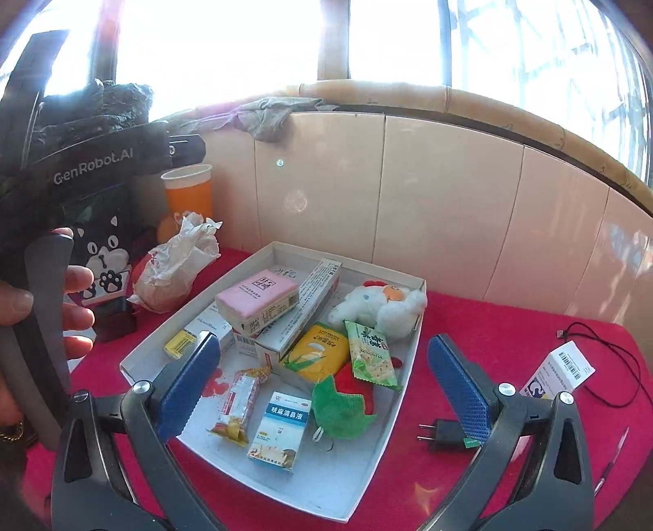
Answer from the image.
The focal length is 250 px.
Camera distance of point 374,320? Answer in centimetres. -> 27.3 centimetres
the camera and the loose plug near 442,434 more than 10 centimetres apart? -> Yes
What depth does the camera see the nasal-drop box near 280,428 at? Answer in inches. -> 6.7 inches
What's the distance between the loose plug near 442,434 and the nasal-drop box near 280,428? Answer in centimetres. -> 13.8 centimetres
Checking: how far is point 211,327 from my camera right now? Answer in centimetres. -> 26.5 centimetres
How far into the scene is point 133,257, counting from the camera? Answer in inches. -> 15.9 inches
